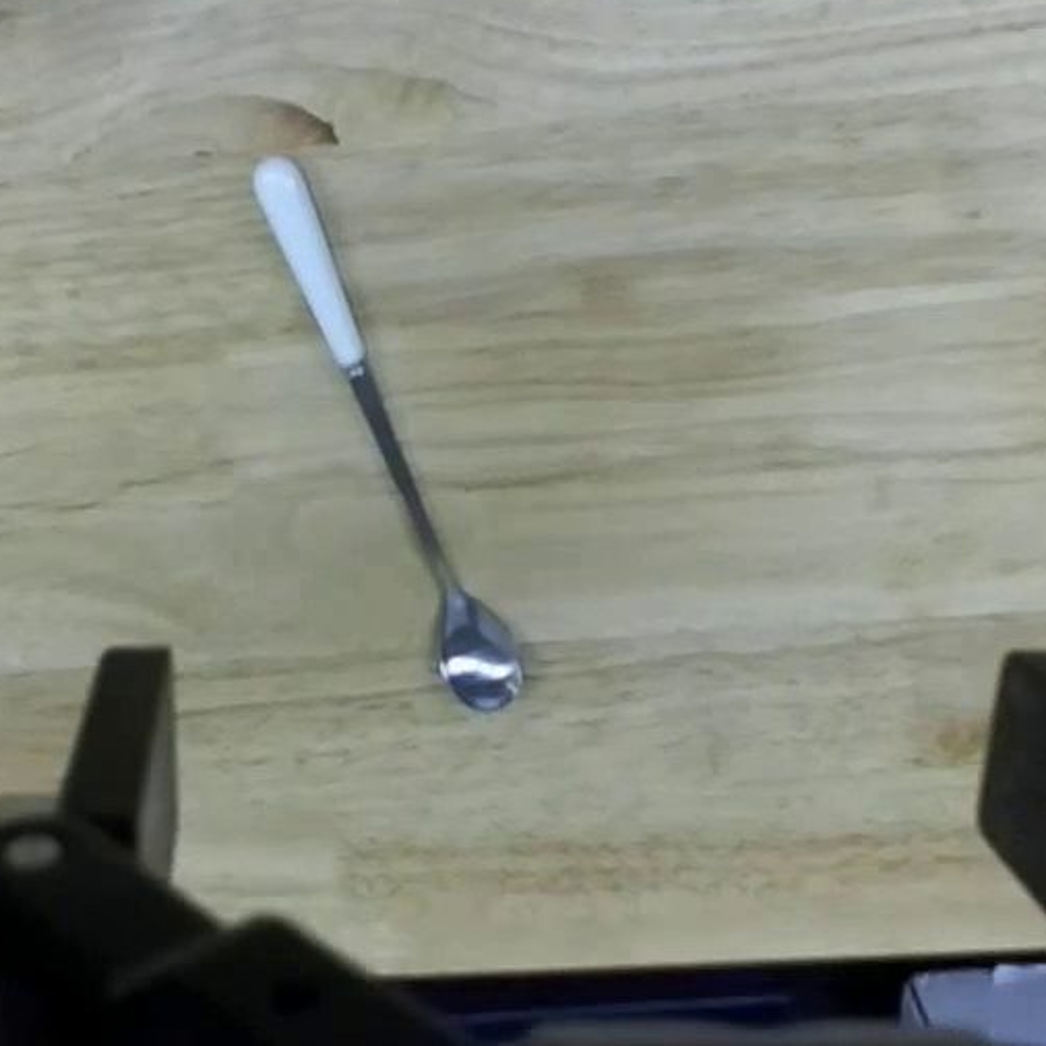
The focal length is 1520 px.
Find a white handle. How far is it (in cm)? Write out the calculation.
Pixel: (286, 203)
Edge pixels: (269, 160), (350, 371)
Size in the image = √((350 - 269)² + (371 - 160)²) = 226 px
Actual size ≈ 6.2 cm
Distance = focal length · actual size / size in the image = 1520 · 6.2 / 226 = 41.7 cm
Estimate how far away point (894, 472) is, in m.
0.437
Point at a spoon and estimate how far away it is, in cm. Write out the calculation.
Pixel: (478, 654)
Edge pixels: (285, 157), (498, 710)
Size in the image = √((498 - 285)² + (710 - 157)²) = 593 px
Actual size ≈ 17.4 cm
Distance = focal length · actual size / size in the image = 1520 · 17.4 / 593 = 44.6 cm
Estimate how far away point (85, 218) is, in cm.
42.3
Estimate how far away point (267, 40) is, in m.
0.403
